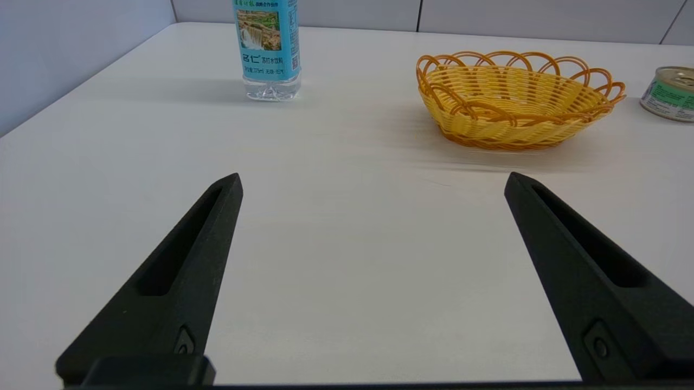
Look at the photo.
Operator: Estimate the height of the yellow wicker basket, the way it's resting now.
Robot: It's 4.9 cm tall.
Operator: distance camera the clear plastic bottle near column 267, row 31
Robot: The clear plastic bottle near column 267, row 31 sits about 32.7 cm away.
